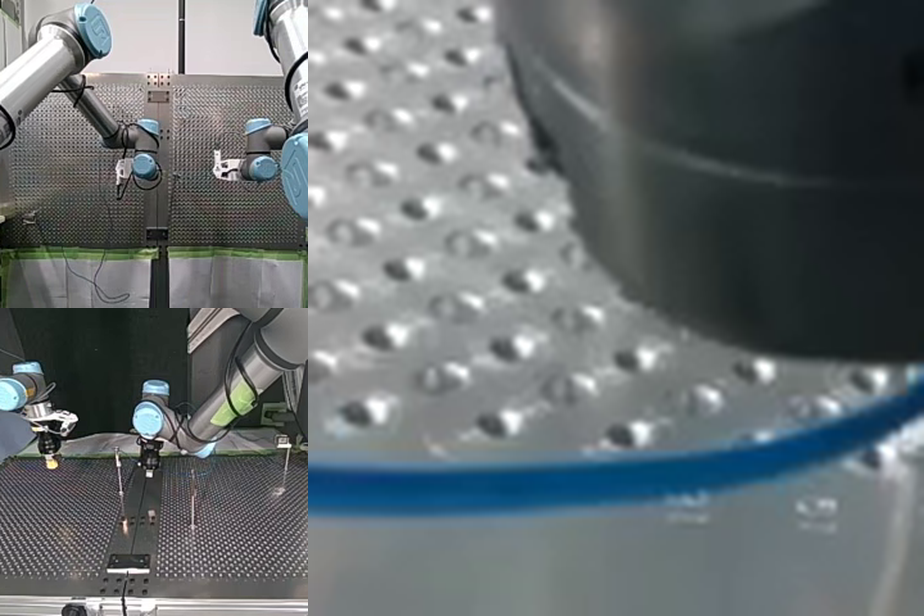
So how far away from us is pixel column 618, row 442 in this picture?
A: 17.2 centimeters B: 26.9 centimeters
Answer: B: 26.9 centimeters
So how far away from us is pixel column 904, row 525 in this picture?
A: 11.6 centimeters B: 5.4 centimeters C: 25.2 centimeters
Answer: C: 25.2 centimeters
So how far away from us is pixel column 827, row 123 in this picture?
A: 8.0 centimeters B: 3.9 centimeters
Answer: A: 8.0 centimeters
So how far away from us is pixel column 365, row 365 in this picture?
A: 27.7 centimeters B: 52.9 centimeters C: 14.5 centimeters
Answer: A: 27.7 centimeters
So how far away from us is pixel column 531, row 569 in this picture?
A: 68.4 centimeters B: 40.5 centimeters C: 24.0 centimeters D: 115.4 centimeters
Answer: C: 24.0 centimeters
